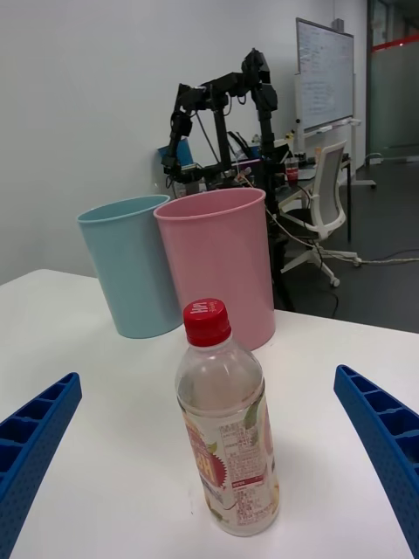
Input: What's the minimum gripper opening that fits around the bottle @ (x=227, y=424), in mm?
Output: approx. 64 mm
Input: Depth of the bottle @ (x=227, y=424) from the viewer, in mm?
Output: approx. 239 mm
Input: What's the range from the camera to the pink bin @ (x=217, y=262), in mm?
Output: approx. 454 mm
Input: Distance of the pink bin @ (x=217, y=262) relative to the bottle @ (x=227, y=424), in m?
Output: approx. 0.249 m
